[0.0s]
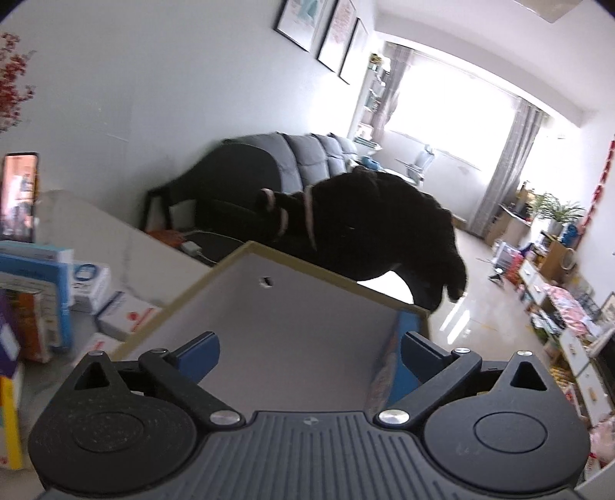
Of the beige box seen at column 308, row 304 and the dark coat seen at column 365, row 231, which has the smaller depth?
the beige box

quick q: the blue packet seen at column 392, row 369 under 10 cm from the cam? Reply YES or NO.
NO

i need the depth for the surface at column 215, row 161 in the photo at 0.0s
105 cm

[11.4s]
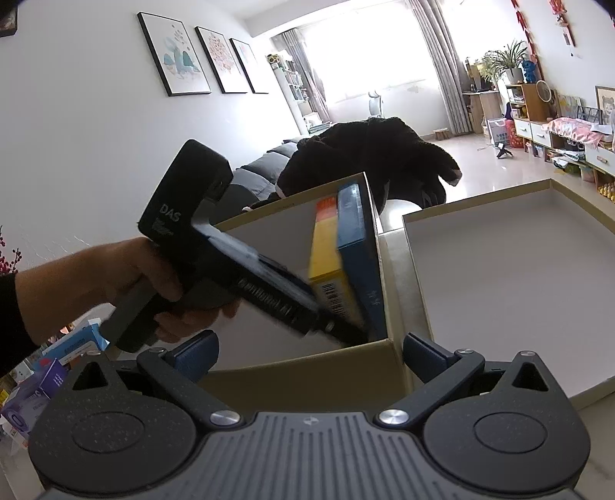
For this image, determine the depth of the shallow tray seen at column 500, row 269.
26 cm

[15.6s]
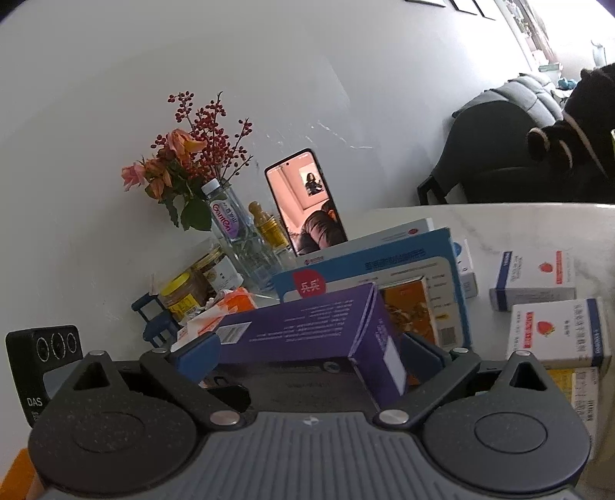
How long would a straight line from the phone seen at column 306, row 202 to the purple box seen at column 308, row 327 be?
23 cm

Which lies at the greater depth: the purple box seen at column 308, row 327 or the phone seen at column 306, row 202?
the phone

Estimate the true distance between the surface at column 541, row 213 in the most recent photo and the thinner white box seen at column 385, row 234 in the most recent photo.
26 cm

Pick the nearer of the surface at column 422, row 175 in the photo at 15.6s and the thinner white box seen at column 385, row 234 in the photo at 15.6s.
the thinner white box seen at column 385, row 234 in the photo at 15.6s

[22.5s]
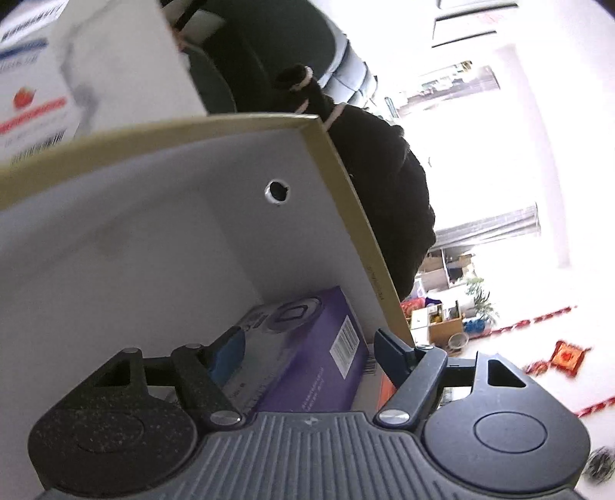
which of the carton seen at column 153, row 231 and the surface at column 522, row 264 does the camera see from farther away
the surface at column 522, row 264

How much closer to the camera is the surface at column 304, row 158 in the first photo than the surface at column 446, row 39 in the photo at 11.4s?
112 cm

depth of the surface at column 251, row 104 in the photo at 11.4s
232 cm

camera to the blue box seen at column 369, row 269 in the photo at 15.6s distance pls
24 cm

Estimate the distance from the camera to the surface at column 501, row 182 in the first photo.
366 cm

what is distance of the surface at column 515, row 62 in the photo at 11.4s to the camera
184 cm

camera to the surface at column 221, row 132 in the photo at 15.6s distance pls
50 cm

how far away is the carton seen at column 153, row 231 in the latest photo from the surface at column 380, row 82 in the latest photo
331 cm

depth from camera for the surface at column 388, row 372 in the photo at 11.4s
11 cm

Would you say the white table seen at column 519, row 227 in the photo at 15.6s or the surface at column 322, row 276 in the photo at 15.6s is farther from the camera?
the white table seen at column 519, row 227 in the photo at 15.6s

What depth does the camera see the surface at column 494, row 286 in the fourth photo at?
333 cm

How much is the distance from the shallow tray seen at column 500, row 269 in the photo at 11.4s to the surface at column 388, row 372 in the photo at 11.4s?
23 cm

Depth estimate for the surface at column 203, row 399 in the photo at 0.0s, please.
6 cm

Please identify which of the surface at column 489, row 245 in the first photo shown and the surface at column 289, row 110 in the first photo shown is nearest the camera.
the surface at column 289, row 110 in the first photo shown

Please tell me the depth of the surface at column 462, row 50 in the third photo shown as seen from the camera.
116 cm

